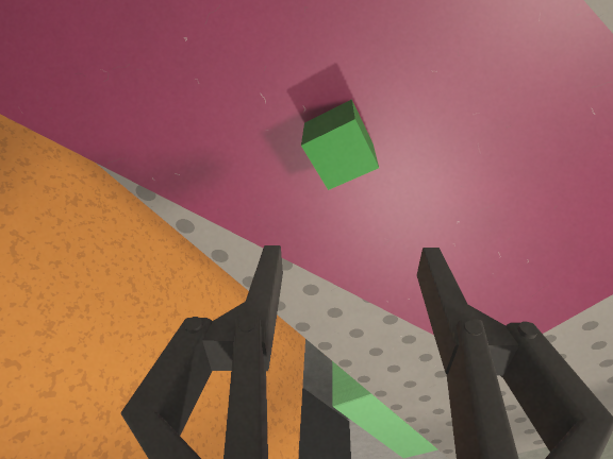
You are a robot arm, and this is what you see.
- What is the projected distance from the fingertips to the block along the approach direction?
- 3.8 inches.
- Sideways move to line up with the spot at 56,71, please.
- 7.2 inches left.
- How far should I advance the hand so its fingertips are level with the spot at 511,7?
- 5.2 inches.
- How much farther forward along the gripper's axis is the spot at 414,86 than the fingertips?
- 5.3 inches.
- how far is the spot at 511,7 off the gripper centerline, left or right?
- 3.8 inches right.
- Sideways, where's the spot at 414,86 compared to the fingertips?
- 1.9 inches right.
